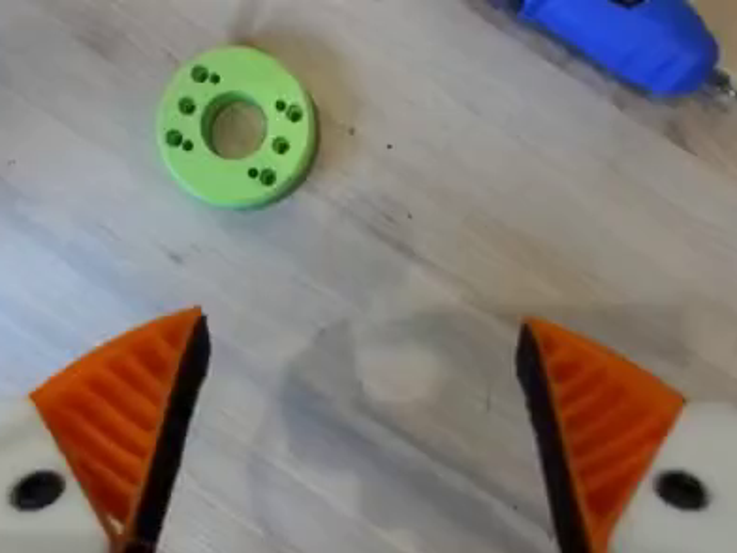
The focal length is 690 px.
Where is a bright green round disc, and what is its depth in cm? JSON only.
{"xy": [234, 74], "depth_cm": 38.4}
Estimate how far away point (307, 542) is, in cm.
41.0
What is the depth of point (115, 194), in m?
0.409
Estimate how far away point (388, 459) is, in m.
0.406
